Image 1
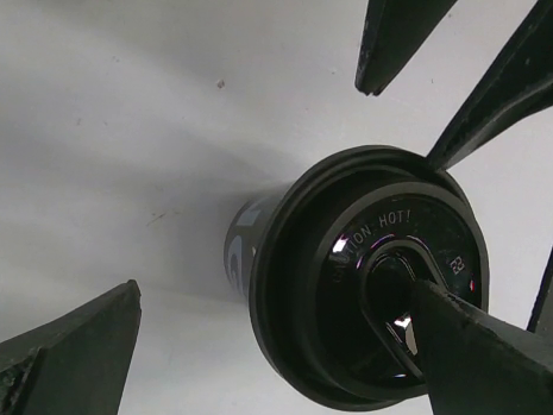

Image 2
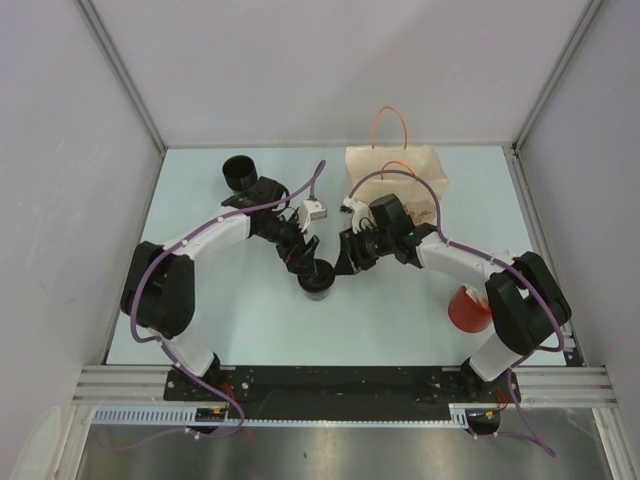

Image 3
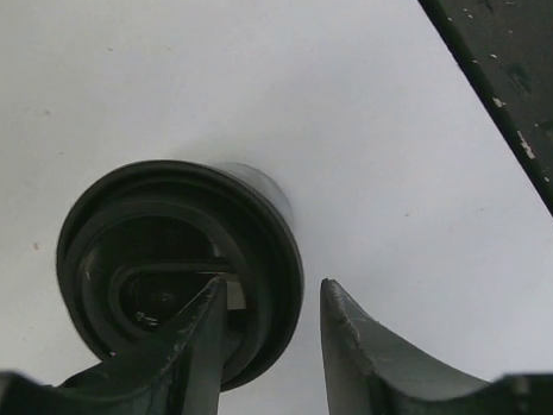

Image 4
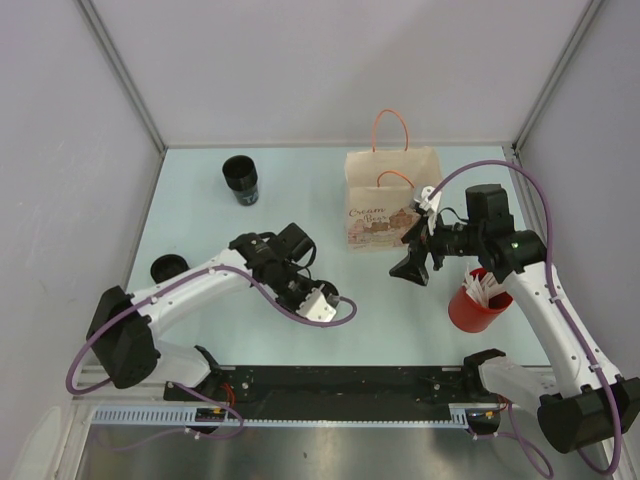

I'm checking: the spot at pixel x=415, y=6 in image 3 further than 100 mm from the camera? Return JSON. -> {"result": true}
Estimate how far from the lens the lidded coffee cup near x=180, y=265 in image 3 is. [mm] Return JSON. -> {"result_mm": 147}
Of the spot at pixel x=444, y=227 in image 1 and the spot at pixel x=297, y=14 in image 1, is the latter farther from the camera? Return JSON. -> {"result": true}
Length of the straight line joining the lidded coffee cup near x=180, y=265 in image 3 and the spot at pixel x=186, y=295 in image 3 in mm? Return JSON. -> {"result_mm": 12}
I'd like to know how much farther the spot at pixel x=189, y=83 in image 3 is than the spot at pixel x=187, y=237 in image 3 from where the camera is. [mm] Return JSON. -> {"result_mm": 93}
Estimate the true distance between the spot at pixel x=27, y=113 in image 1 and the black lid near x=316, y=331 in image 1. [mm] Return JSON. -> {"result_mm": 156}
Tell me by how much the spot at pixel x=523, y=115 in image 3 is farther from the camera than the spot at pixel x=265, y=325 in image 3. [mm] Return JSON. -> {"result_mm": 66}
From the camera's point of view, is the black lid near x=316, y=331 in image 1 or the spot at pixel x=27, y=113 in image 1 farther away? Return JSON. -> {"result": "spot at pixel x=27, y=113 in image 1"}
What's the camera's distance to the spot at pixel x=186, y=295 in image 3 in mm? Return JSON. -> {"result_mm": 153}
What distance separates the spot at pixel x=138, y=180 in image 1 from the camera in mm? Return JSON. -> {"result_mm": 217}
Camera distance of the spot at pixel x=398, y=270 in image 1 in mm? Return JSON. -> {"result_mm": 144}
